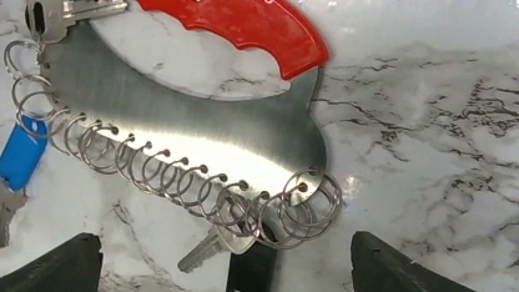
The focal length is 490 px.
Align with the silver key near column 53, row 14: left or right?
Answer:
Left
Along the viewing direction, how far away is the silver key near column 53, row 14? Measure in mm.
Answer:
229 mm
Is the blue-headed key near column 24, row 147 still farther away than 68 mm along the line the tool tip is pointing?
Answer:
Yes
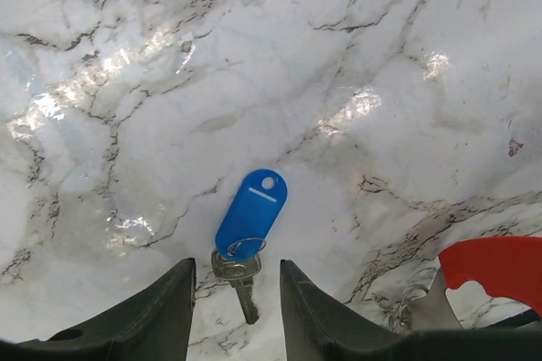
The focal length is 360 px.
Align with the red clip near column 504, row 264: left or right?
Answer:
Right
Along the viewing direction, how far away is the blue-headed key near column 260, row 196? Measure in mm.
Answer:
166 mm
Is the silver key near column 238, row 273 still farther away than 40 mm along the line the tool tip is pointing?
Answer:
No
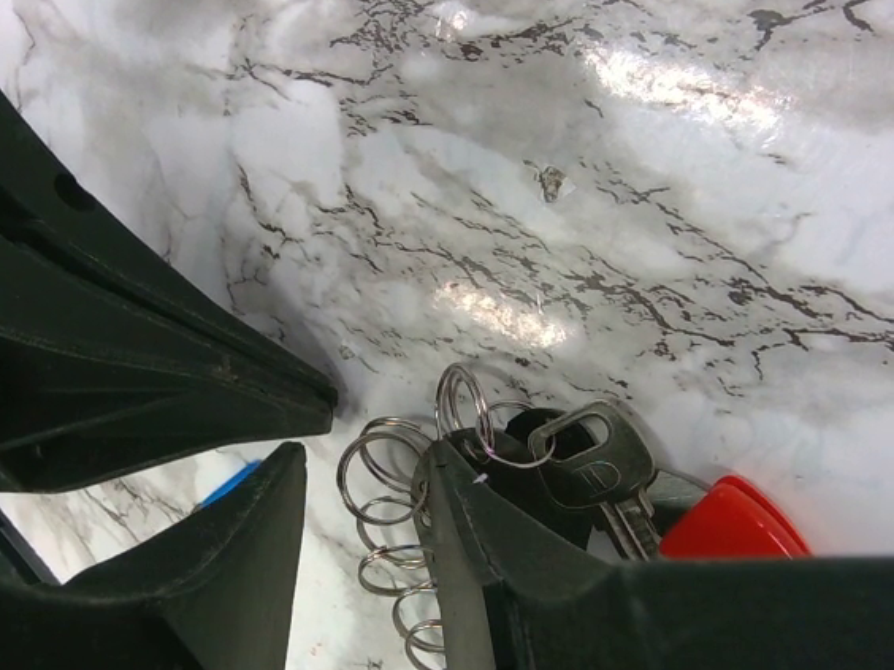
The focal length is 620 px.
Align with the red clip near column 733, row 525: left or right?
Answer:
Right
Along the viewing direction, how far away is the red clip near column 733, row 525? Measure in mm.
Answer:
112 mm
